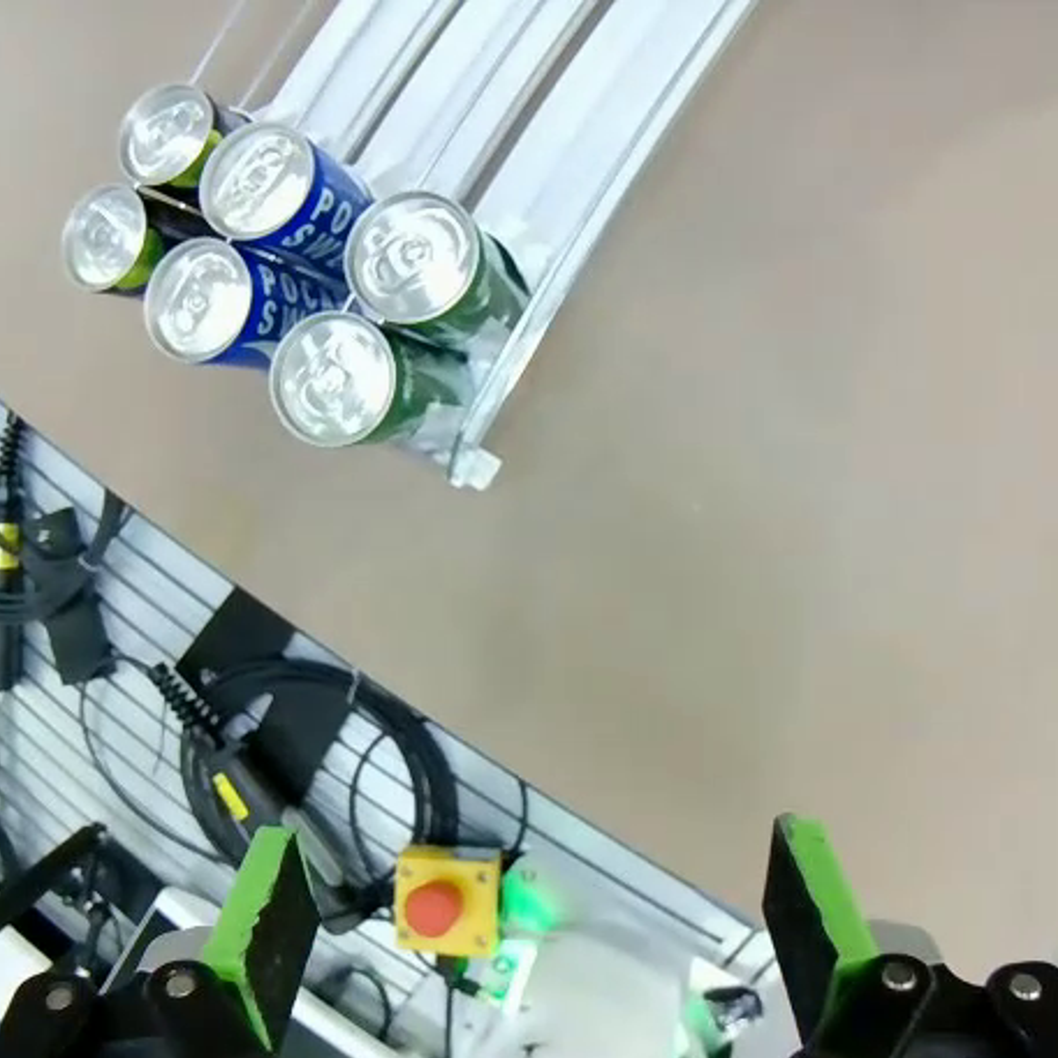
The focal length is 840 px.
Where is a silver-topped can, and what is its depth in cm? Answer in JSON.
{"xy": [353, 383], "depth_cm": 30.6}
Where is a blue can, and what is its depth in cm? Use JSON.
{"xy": [223, 302], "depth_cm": 30.6}
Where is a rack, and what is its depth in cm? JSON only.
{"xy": [526, 109], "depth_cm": 40.7}
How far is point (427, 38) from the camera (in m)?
0.41
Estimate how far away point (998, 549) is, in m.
0.42
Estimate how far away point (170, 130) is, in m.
0.32
